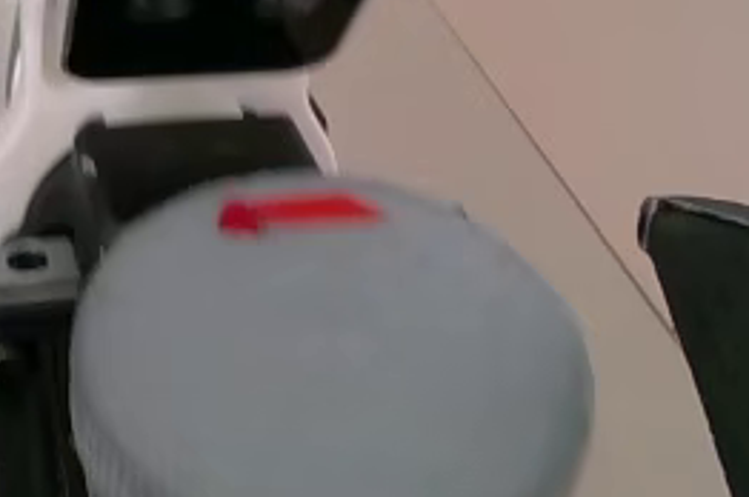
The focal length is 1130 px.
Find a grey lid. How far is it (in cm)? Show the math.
Location: (333, 415)
Opposite edges: (79, 317), (572, 474)
Apparent span = sqrt((572 - 79)^2 + (474 - 317)^2) = 517 px
Physical span: about 4.6 cm
Distance from the camera = focal length * physical span / apparent span = 1130 * 4.6 / 517 = 10.1 cm
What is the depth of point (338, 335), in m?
0.100
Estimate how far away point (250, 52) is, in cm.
16.5
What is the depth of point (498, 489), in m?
0.091
